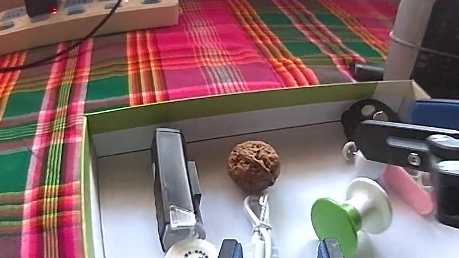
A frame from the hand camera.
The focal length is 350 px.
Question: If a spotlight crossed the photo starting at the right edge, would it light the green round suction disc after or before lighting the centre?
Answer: before

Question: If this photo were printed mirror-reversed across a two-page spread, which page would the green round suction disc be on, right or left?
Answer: left

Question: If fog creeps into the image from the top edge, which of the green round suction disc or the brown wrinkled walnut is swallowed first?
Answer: the brown wrinkled walnut

